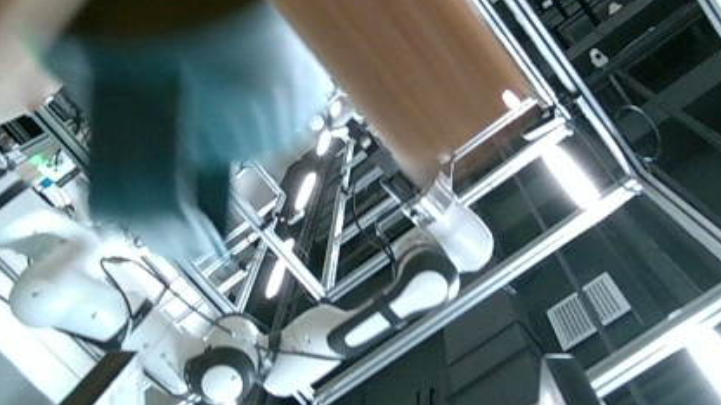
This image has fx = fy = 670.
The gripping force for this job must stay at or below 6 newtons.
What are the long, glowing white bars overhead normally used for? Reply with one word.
Lighting
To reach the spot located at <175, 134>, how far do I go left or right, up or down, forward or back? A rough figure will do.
Left by 4 cm, up by 6 cm and back by 1 cm.
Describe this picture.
A tilted, upward view shows white robot arms among metal frames and bright lights, with a blurry teal shape and a brown shape close to the camera.
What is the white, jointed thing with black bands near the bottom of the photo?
It is a robot arm.
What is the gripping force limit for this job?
The gripping force limit is 6 newtons.
